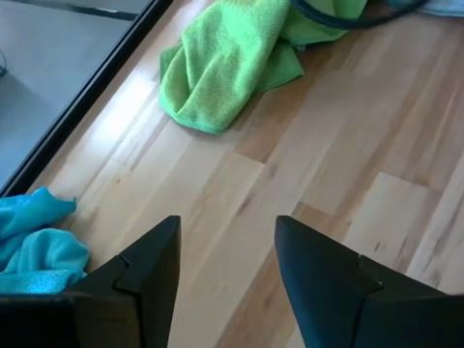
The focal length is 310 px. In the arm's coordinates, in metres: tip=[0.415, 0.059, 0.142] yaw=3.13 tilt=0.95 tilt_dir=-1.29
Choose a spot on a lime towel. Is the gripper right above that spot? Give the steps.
Lime towel: pixel (231, 61)
Going straight down, the gripper lands at: (298, 301)
Offset right in the image ≈ -0.026 m
Offset up in the image ≈ 0.230 m
Image right, in the arm's axes = (cos(yaw), sin(yaw)) = (cos(3.13), sin(3.13)) = (-1.000, 0.012)
Image up, in the arm's axes = (-sin(yaw), cos(yaw)) = (-0.012, -1.000)
Move = offset right × image right + offset up × image up = -0.026 × (-1.000, 0.012) + 0.230 × (-0.012, -1.000) = (0.023, -0.230) m
Target = tip + move = (0.415, 0.059) + (0.023, -0.230) = (0.438, -0.171) m
Distance to move = √(0.023² + (-0.230)²) = 0.231 m
Lined up (within 0.02 m)? 0.231 ≥ 0.02, so no
